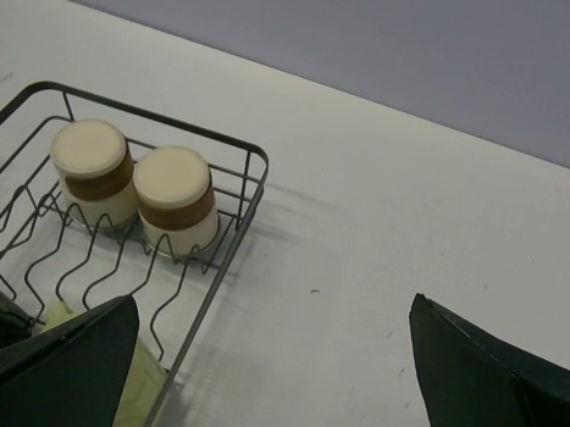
How far should you strafe to line up with the rack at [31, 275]?
Answer:
left by 10.0 in
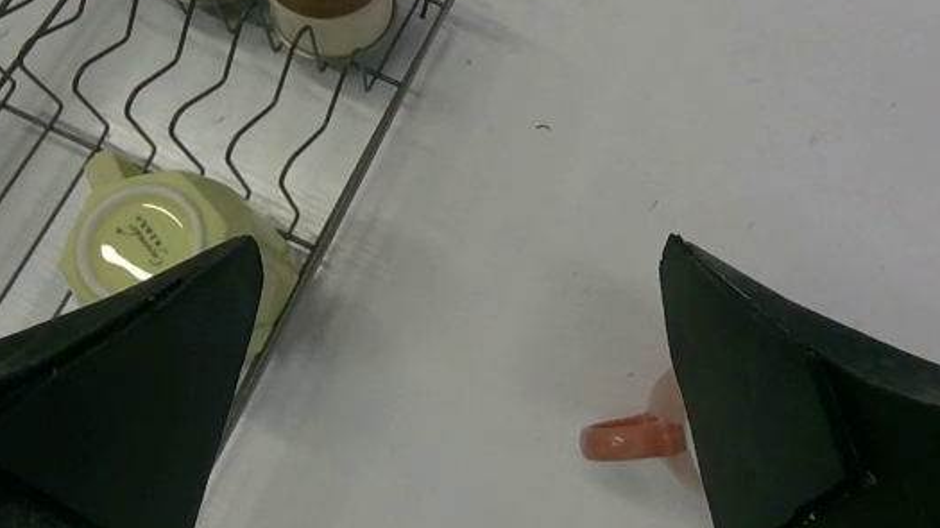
How far should you strafe to line up with the rack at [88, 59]?
Answer:
left by 8.8 in
